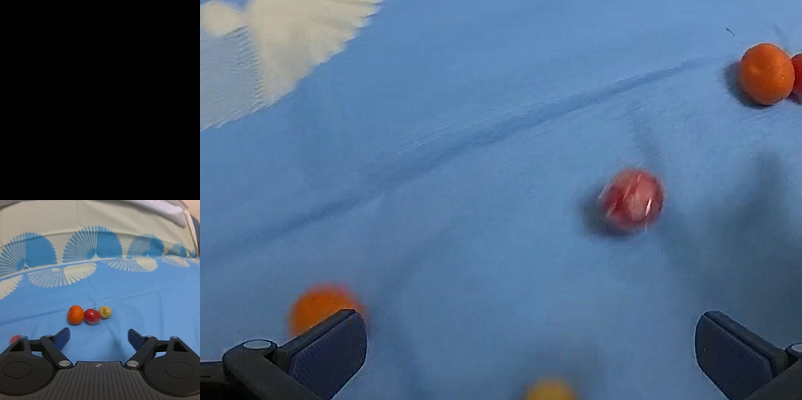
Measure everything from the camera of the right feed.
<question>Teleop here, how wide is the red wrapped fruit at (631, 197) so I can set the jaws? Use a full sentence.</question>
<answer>The red wrapped fruit at (631, 197) is roughly 2.8 cm across.</answer>
